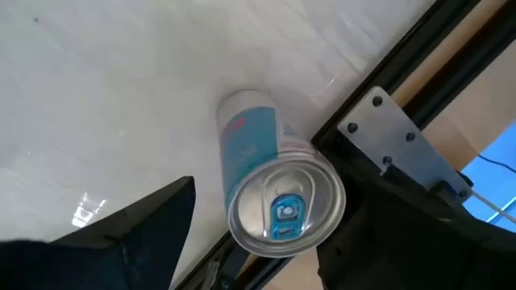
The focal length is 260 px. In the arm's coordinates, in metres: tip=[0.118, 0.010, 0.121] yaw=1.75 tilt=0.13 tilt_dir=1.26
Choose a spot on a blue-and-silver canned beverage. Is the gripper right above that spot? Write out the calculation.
Blue-and-silver canned beverage: pixel (274, 189)
Where the gripper would land: (277, 173)
Error right in the picture ≈ -0.001 m
Error up in the picture ≈ -0.009 m
Picture right, in the arm's axes = (cos(yaw), sin(yaw)) = (cos(1.75), sin(1.75)) = (-0.178, 0.984)
Picture up, in the arm's axes = (-sin(yaw), cos(yaw)) = (-0.984, -0.178)
Move = error right × picture right + error up × picture up = -0.001 × (-0.178, 0.984) + (-0.009) × (-0.984, -0.178) = (0.009, 0.001) m
Goal = tip + move = (0.118, 0.010) + (0.009, 0.001) = (0.127, 0.011) m
Length of the move = √(0.009² + 0.001²) = 0.009 m
Lined up (within 0.02 m)? 0.009 < 0.02, so yes
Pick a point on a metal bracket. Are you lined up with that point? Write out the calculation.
Metal bracket: pixel (395, 138)
Where the gripper would land: (277, 173)
Error right in the picture ≈ 0.130 m
Error up in the picture ≈ -0.030 m (measured parallel to the ground, though from here the point appears above the landing spot)
Picture right, in the arm's axes = (cos(yaw), sin(yaw)) = (cos(1.75), sin(1.75)) = (-0.178, 0.984)
Picture up, in the arm's axes = (-sin(yaw), cos(yaw)) = (-0.984, -0.178)
Move = error right × picture right + error up × picture up = 0.130 × (-0.178, 0.984) + (-0.030) × (-0.984, -0.178) = (0.006, 0.133) m
Goal = tip + move = (0.118, 0.010) + (0.006, 0.133) = (0.124, 0.143) m
Length of the move = √(0.006² + 0.133²) = 0.133 m
Lined up (within 0.02 m)? 0.133 ≥ 0.02, so no
